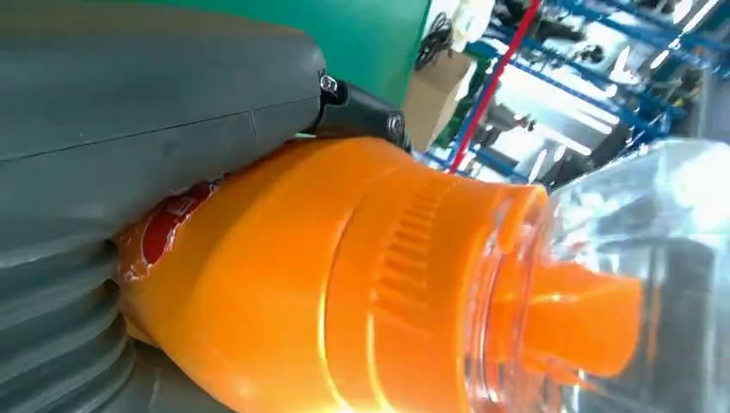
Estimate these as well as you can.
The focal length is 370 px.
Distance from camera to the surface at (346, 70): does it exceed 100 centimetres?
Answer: No.
